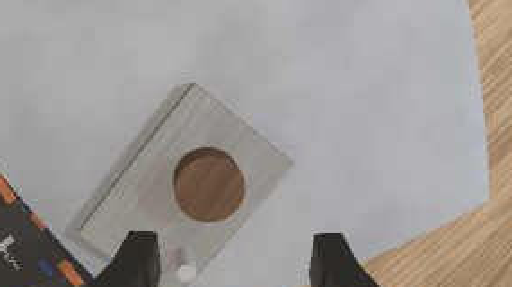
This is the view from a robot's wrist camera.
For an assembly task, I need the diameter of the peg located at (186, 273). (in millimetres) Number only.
10
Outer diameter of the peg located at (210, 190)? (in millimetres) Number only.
36
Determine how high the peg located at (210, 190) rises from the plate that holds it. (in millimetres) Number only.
17
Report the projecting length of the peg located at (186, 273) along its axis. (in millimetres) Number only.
21
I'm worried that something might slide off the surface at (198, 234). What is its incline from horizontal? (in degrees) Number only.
0
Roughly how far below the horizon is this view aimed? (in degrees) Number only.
70
